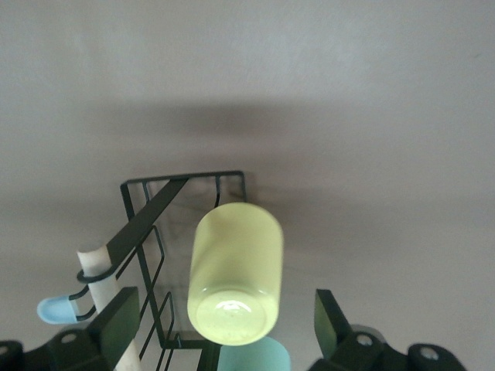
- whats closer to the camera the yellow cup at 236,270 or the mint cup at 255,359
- The yellow cup sits closer.
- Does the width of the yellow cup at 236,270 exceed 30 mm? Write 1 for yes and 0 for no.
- 1
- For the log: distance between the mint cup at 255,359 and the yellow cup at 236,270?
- Approximately 13.4 cm.
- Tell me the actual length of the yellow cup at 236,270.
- around 10.4 cm
